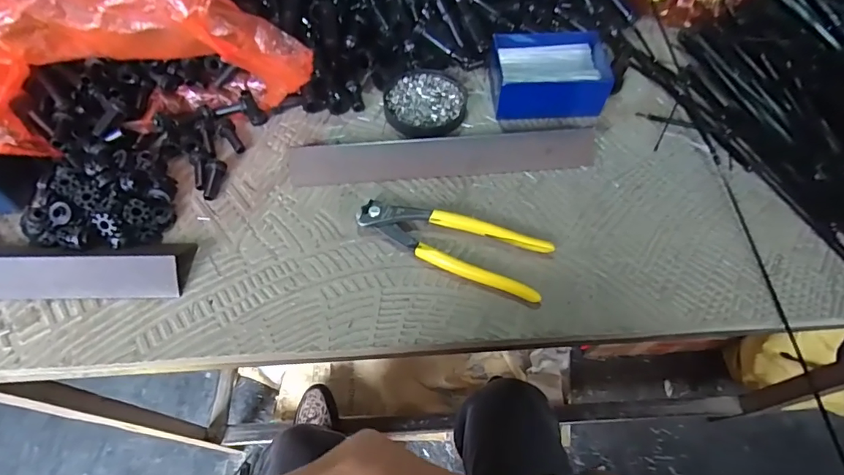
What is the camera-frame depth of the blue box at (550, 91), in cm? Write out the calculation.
Opposite edges: (489, 76), (613, 76)
Actual size across the line of sight ≈ 12.6 cm
Size in the image = 613 − 489 = 124 px
Focal length ≈ 450 px
Depth = focal length × actual size ÷ size in the image = 450 × 12.6 ÷ 124 = 45.7 cm
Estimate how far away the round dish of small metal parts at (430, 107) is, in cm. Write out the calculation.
Opposite edges: (383, 102), (467, 102)
Actual size across the line of sight ≈ 8.8 cm
Size in the image = 467 − 383 = 84 px
Depth = focal length × actual size ÷ size in the image = 450 × 8.8 ÷ 84 = 47.1 cm
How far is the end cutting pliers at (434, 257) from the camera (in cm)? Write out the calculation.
Opposite edges: (356, 216), (541, 300)
Actual size across the line of sight ≈ 17.2 cm
Size in the image = √((541 − 356)² + (300 − 216)²) = 203 px
Depth = focal length × actual size ÷ size in the image = 450 × 17.2 ÷ 203 = 38.1 cm
